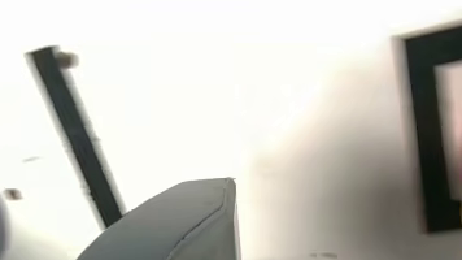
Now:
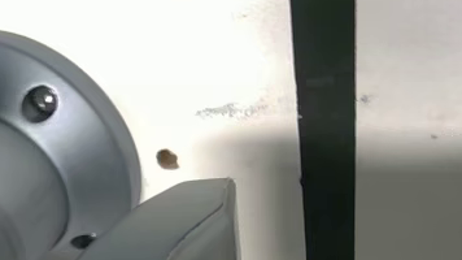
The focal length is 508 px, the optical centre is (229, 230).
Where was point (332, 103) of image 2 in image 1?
[87, 143]
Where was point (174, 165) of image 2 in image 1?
[21, 197]
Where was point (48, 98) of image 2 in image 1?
out of view
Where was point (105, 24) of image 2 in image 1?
out of view
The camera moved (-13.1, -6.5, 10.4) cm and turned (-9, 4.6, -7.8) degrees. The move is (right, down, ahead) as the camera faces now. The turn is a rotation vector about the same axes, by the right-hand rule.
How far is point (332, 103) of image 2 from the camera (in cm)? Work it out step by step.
In image 1: (87, 143)
Lens distortion: small
With the camera's turn undone = (87, 143) rotated by (9, -4.6, 7.8) degrees = (54, 31)
Disparity in x = 54 - 332 = -278 px
Pixels from centre = 54 - 229 = -175 px
Depth = (focal length · move right - pixels from centre · move ahead) / disparity = (508 · (-13.1) - (-175) · 10.4) / (-278) = (-6654.8 - (-1820)) / (-278) = -4834.8 / (-278) = 17.4 cm
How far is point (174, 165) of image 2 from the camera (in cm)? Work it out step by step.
In image 1: (21, 197)
Lens distortion: small
With the camera's turn undone = (21, 197) rotated by (9, -4.6, 7.8) degrees = (-22, 80)
Disparity in x = -22 - 174 = -196 px
Pixels from centre = -22 - 229 = -251 px
Depth = (focal length · move right - pixels from centre · move ahead) / disparity = (508 · (-13.1) - (-251) · 10.4) / (-196) = (-6654.8 - (-2610.4)) / (-196) = -4044.4 / (-196) = 20.6 cm
